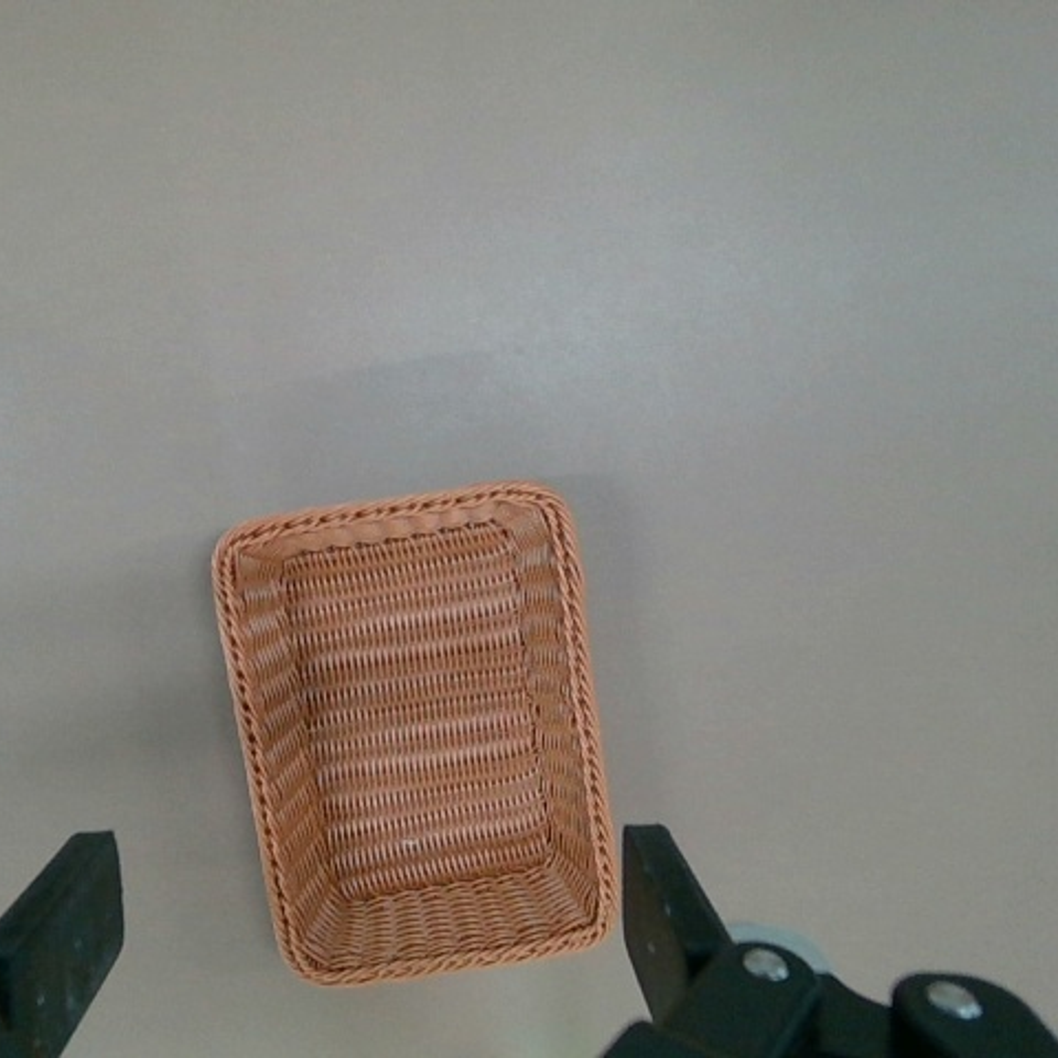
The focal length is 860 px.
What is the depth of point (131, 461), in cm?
61.1
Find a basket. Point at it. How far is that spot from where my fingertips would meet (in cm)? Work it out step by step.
Where the fingertips would meet: at (372, 843), depth ≈ 16.4 cm
Basket: at (406, 649), depth ≈ 62.2 cm
Ahead = object depth - fingertip depth = 62.2 - 16.4 = 45.8 cm
Right of the fingertips ≈ -0.5 cm
Down from the fingertips ≈ 2.5 cm
Distance = √(ahead² + right² + down²) = √(45.8² + (-0.5)² + 2.5²) = 45.9 cm
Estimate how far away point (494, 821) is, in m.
0.631
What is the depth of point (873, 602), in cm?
62.7
